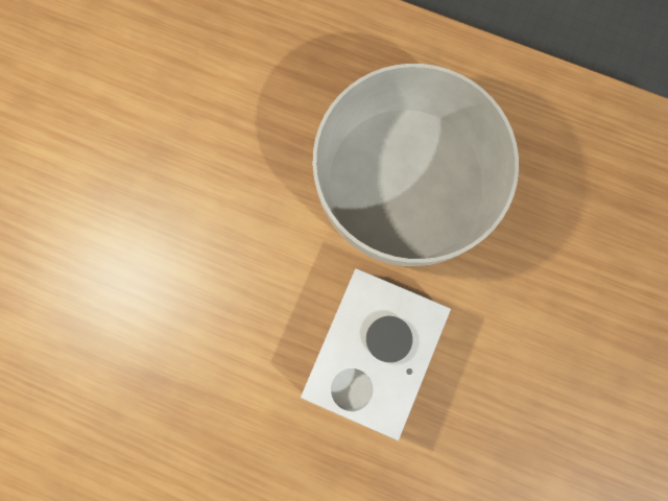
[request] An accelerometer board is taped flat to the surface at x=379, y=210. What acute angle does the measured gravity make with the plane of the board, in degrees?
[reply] 90°.
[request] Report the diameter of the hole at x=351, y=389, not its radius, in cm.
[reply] 4.0 cm.
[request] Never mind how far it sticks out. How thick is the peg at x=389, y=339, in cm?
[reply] 4.3 cm.
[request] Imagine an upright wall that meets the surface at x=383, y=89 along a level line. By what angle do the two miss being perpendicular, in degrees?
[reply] 84°.
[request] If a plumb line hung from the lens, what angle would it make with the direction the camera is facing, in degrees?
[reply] 8°.
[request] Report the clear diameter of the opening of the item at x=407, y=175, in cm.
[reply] 18.2 cm.
